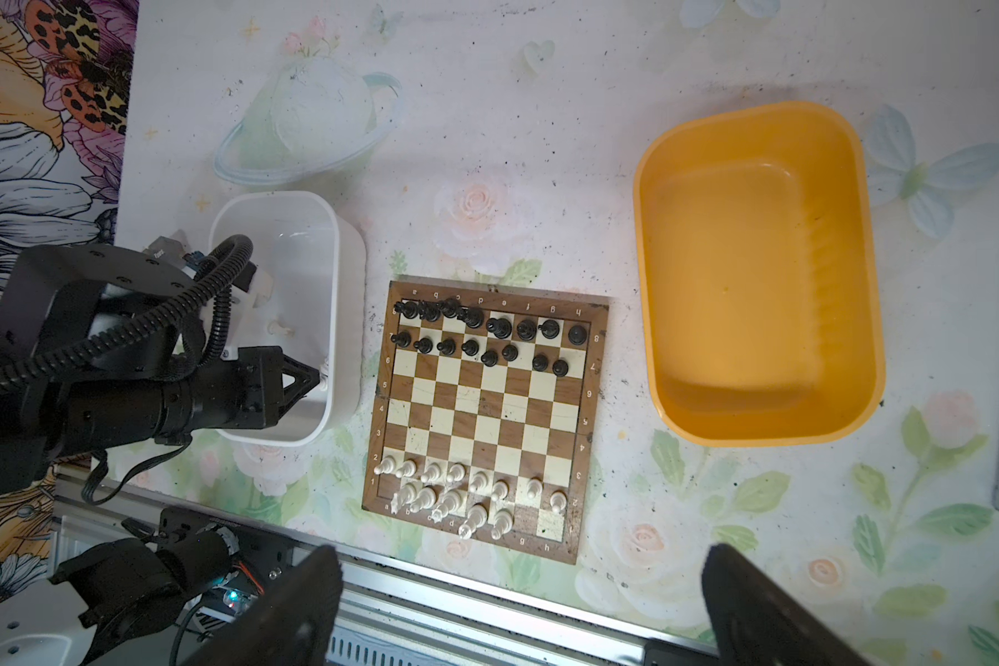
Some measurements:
Left or right of the gripper: the board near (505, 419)?
A) right
B) left
B)
Forward gap along the gripper's axis between gripper tips and the yellow plastic tray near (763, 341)?
A) 25 cm
B) 11 cm
C) 37 cm
D) 16 cm
A)
tcp to the board along the approach axis, how far
A) 16 cm
B) 25 cm
B)
